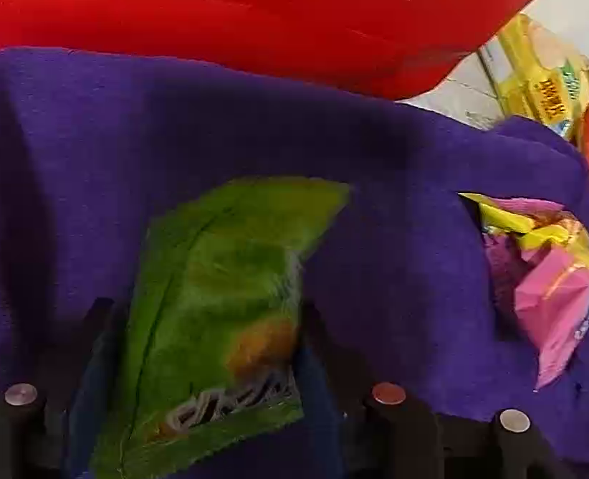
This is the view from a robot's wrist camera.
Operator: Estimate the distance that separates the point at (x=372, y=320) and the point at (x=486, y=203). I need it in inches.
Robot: 3.3 inches.
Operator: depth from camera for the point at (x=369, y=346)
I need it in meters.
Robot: 0.171 meters.
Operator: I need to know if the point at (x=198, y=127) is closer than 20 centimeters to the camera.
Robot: Yes.
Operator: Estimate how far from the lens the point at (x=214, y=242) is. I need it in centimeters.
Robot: 9.7 centimeters.
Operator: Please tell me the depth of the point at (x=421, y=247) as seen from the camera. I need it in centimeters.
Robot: 19.7 centimeters.
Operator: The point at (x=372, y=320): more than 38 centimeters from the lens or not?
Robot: No.
